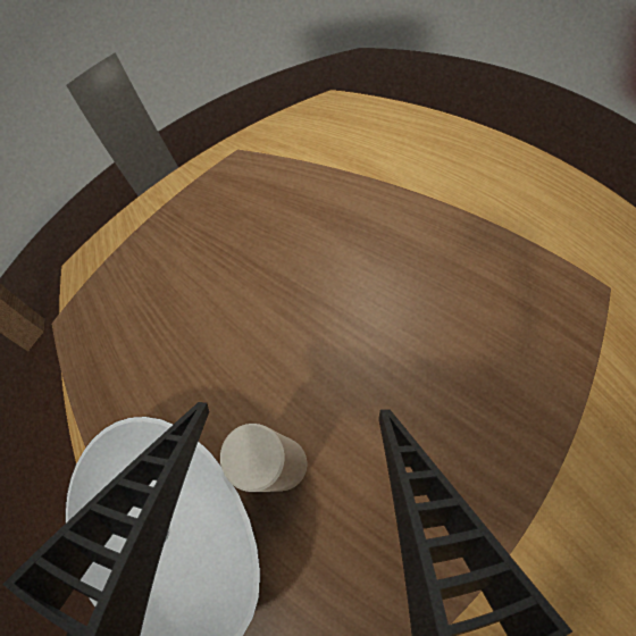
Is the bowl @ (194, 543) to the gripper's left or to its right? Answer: left
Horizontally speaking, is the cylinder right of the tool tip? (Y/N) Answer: N
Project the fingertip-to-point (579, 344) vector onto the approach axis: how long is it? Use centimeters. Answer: around 3.6 centimeters
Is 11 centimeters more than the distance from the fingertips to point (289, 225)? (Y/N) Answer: N
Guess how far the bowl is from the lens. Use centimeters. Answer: around 13.7 centimeters
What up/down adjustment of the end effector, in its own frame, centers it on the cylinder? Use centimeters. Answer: down 2.2 centimeters
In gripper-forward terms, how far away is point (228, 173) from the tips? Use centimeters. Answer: around 31.7 centimeters
